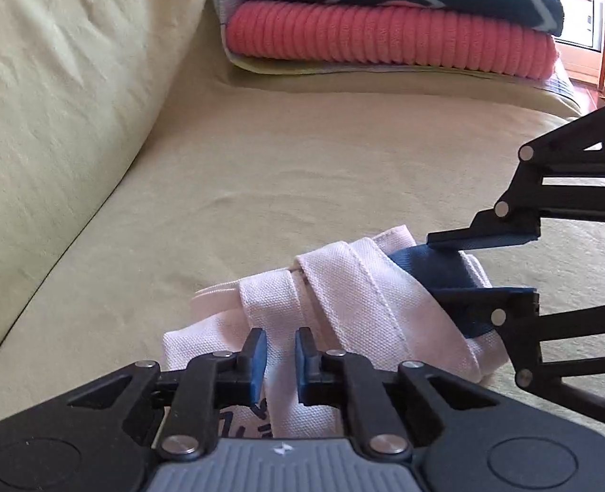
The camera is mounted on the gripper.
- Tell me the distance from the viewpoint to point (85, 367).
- Looks like 24.9 centimeters.
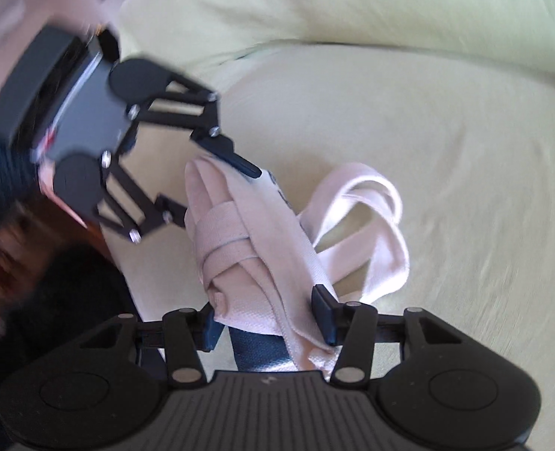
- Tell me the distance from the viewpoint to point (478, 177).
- Looks like 19.2 centimeters.
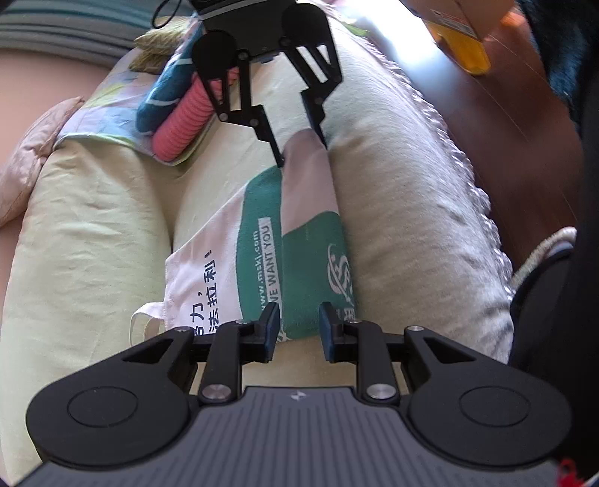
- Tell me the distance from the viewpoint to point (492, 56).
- Looks like 46.8 centimeters.
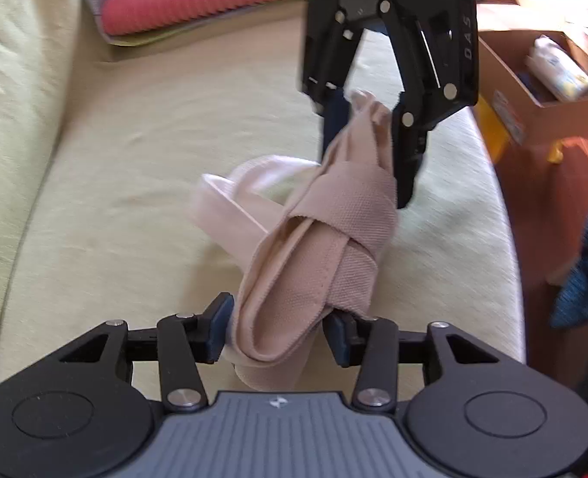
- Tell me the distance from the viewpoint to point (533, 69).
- Looks like 55.5 centimeters.
